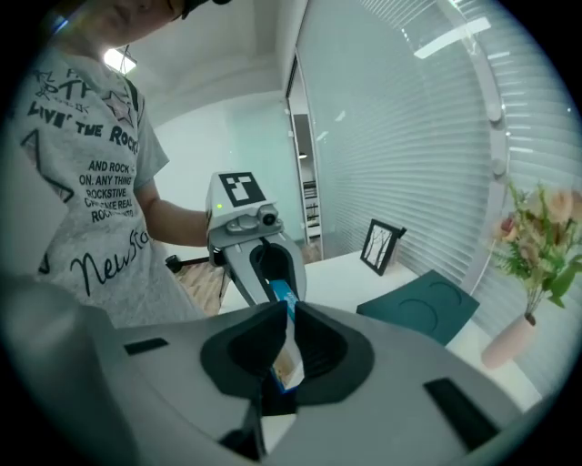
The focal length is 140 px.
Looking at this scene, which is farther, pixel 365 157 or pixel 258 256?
pixel 365 157

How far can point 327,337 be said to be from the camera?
0.06 meters

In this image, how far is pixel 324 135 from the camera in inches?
31.84

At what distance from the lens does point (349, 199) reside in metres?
0.73

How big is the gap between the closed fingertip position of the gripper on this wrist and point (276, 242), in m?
0.09

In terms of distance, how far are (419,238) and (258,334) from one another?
1.657 feet

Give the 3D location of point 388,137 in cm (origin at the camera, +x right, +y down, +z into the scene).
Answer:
(33.3, -33.3, 35.9)

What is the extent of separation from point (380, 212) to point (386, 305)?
0.41 metres

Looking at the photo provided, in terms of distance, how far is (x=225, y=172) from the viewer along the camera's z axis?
157 mm

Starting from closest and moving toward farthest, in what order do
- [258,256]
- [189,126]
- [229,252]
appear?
1. [229,252]
2. [258,256]
3. [189,126]

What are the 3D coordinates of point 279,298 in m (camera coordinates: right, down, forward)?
(-0.013, 0.067, 0.133)

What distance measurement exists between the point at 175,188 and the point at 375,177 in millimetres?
2413

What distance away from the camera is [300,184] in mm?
1969

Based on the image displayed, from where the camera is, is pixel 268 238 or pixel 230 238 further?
pixel 268 238

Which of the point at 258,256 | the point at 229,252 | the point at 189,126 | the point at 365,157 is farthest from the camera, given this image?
the point at 189,126

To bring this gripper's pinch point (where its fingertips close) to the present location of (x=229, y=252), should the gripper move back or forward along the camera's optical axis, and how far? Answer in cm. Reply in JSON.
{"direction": "forward", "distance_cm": 3.9}

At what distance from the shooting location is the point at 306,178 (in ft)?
10.06

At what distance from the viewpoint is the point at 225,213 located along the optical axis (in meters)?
0.14

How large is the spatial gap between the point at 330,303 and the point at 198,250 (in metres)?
2.54

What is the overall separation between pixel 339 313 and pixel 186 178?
7.701 ft

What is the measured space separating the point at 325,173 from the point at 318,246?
1363 mm

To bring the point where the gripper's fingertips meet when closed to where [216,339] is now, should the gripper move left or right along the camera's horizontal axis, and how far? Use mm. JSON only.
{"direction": "left", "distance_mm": 26}

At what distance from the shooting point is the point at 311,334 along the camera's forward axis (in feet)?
0.26

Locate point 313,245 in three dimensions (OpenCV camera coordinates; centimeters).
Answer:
(33.8, 18.2, 221.0)

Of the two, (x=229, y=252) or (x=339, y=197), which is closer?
(x=229, y=252)

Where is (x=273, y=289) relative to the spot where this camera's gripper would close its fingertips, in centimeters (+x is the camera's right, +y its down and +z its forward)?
(-1.4, 0.7, 3.3)

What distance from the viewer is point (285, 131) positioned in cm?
170.3
